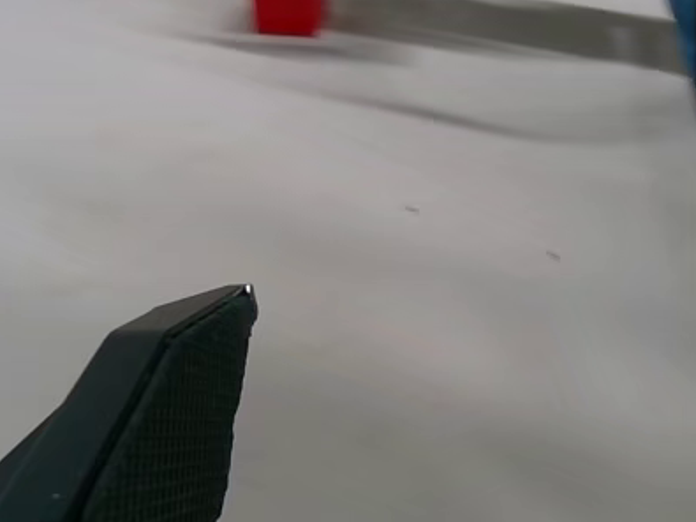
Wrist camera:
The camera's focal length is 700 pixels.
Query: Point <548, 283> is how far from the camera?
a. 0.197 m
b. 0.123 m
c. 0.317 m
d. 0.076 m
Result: a
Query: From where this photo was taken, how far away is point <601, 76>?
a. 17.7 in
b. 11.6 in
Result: b
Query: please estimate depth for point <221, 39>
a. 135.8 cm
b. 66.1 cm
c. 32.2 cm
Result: c
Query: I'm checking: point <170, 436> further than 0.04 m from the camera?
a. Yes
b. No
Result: a
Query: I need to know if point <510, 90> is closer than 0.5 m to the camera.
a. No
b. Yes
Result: b
